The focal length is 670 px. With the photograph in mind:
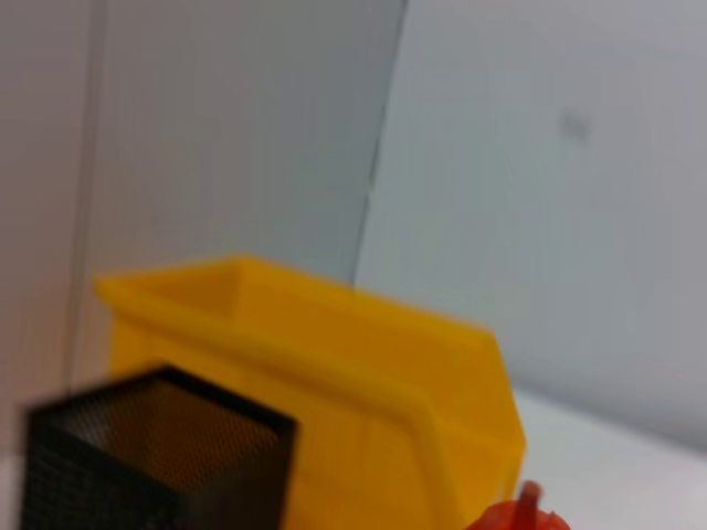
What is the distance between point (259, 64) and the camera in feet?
1.692

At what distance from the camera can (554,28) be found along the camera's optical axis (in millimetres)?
650

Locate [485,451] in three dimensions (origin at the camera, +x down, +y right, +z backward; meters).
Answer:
(0.100, 0.076, -0.370)

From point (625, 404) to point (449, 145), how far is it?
30.5cm

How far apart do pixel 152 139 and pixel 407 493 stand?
27.7 centimetres

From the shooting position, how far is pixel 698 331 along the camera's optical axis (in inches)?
25.33

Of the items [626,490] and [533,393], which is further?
[533,393]

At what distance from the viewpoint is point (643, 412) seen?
0.598 meters

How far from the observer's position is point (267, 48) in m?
0.520

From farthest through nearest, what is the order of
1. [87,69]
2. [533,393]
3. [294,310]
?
1. [533,393]
2. [294,310]
3. [87,69]

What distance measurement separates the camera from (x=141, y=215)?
0.445 meters

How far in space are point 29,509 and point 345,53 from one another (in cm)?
50.4

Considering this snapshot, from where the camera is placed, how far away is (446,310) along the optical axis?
0.732 metres

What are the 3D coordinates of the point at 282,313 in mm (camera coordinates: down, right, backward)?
(30, -42, -445)

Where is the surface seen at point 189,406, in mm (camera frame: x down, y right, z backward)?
(56, -63, -271)

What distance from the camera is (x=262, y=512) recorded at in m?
0.254

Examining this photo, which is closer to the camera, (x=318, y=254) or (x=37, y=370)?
(x=37, y=370)

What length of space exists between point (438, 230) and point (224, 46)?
329mm

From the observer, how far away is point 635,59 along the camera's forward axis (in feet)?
2.059

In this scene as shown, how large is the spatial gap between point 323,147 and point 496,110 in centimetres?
18.5

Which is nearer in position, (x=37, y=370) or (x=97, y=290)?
(x=97, y=290)

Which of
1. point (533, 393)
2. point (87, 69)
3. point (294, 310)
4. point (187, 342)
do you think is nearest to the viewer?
point (187, 342)

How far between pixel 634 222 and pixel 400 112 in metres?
0.260
